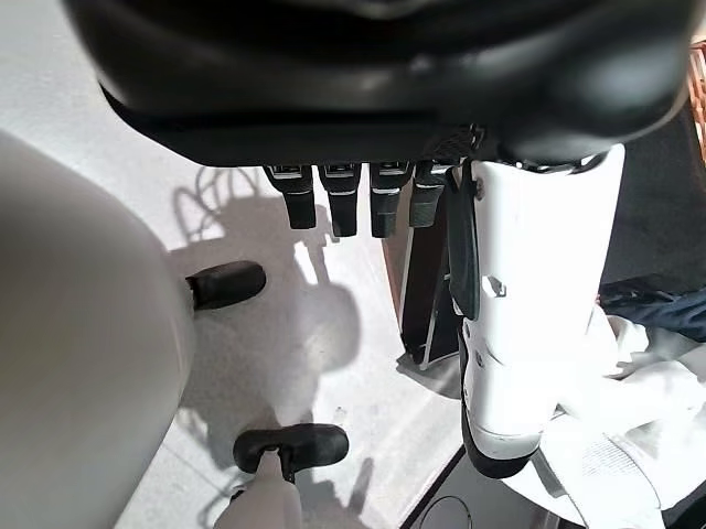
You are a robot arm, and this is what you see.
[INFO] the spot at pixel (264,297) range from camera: 57.5 cm
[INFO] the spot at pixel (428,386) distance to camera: 65.2 cm
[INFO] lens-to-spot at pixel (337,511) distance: 59.7 cm
